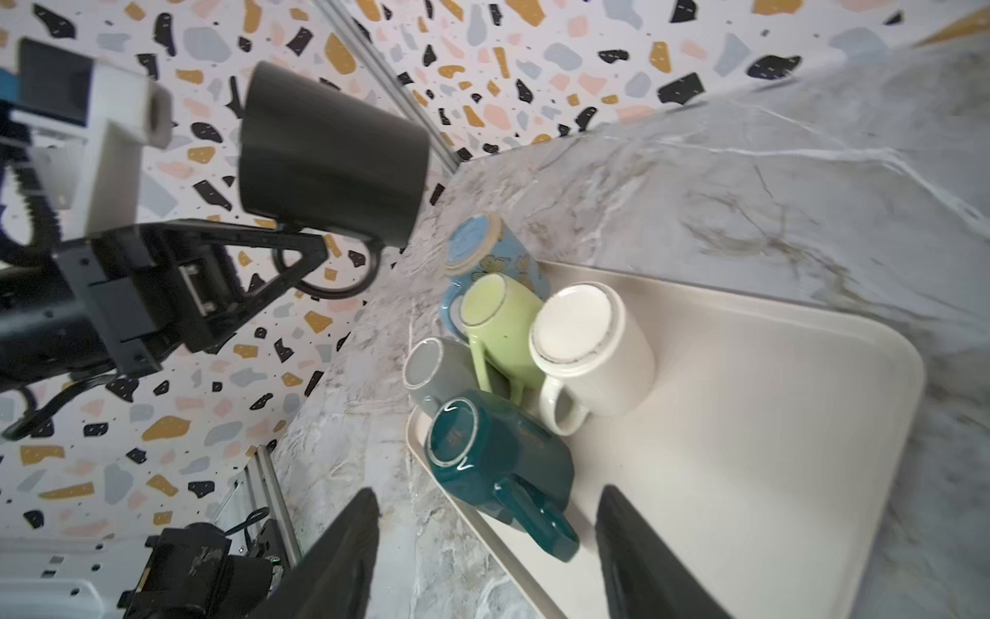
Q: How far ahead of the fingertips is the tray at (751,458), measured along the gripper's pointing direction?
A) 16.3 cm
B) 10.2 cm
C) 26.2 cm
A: B) 10.2 cm
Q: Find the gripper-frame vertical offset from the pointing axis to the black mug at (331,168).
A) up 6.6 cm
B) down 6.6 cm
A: A) up 6.6 cm
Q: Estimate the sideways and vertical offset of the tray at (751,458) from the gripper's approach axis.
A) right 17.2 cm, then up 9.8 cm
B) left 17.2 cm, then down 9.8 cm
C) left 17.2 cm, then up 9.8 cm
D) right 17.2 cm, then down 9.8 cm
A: D) right 17.2 cm, then down 9.8 cm
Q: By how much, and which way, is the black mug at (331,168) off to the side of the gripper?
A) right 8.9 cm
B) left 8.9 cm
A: B) left 8.9 cm
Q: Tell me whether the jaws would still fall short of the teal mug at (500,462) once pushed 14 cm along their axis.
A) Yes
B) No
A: B) No
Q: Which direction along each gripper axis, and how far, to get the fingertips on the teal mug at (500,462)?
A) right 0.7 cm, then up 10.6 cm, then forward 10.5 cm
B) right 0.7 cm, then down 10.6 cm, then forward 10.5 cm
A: B) right 0.7 cm, then down 10.6 cm, then forward 10.5 cm
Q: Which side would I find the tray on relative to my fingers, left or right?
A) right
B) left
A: A) right
